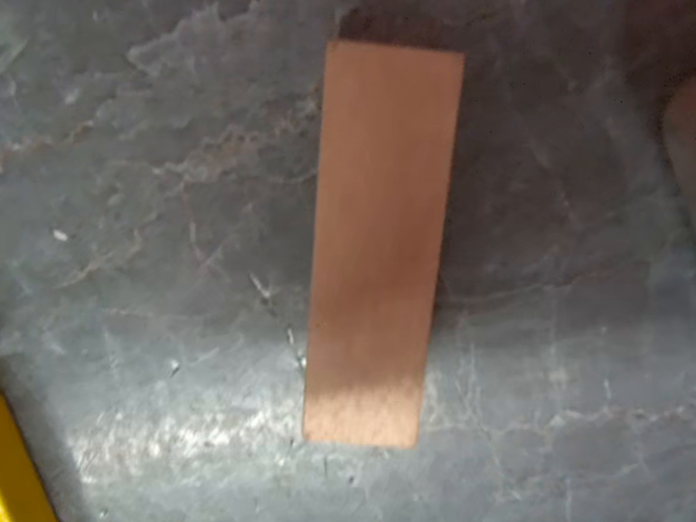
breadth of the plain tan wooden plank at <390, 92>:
2.5 centimetres
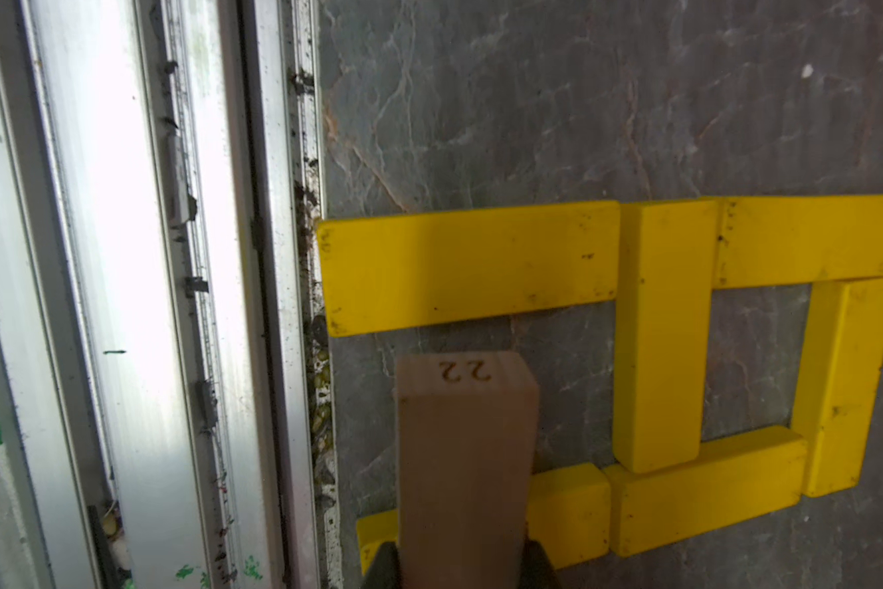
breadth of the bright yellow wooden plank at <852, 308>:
3.2 centimetres
